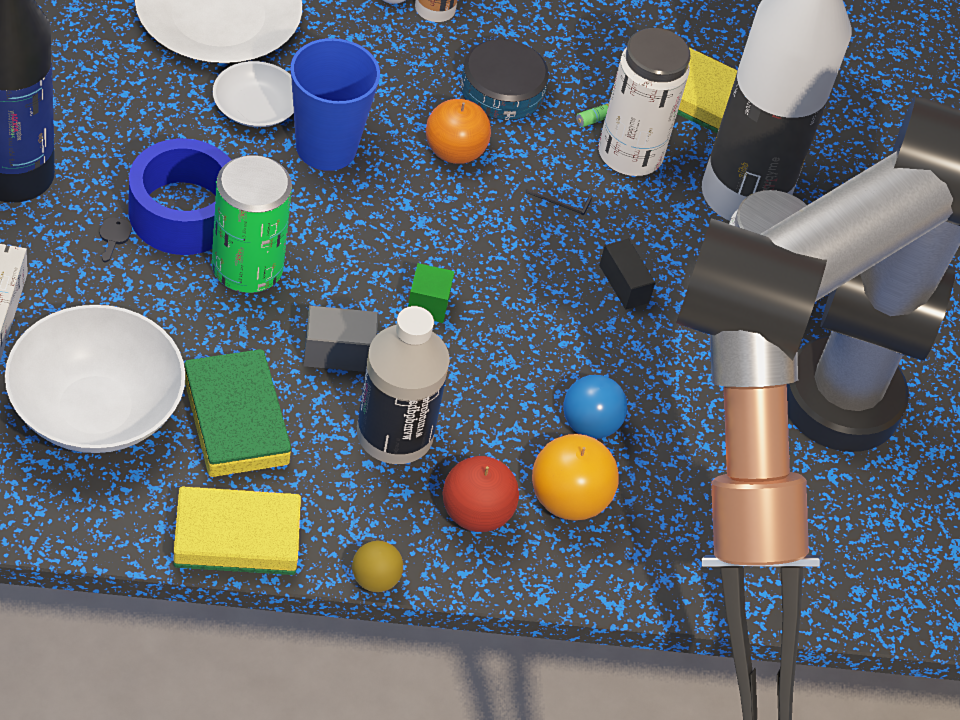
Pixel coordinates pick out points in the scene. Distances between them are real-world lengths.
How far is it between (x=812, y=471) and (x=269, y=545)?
501mm

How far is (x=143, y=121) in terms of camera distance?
216.0cm

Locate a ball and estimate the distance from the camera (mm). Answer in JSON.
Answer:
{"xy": [595, 406], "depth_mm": 1963}

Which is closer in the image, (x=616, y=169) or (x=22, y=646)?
(x=616, y=169)

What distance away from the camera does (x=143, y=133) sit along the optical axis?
2.15 m

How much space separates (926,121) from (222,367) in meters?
0.65

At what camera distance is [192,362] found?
1.97m

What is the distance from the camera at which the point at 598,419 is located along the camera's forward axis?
196.5 centimetres

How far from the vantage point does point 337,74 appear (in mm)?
2138

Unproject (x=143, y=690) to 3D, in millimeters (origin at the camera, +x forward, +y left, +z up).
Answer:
(2740, 411, -404)

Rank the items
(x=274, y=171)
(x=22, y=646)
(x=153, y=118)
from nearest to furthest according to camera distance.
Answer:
(x=274, y=171), (x=153, y=118), (x=22, y=646)

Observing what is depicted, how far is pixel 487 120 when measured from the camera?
2.16 metres

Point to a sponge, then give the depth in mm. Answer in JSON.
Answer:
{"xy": [236, 413], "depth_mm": 1939}

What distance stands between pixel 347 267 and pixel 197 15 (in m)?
0.35

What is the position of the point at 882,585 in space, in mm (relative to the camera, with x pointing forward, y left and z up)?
(1953, -350, -196)

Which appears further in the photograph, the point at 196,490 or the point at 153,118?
the point at 153,118

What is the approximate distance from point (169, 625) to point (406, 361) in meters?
1.04

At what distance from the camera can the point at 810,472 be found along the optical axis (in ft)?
6.61

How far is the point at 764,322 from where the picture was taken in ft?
5.48
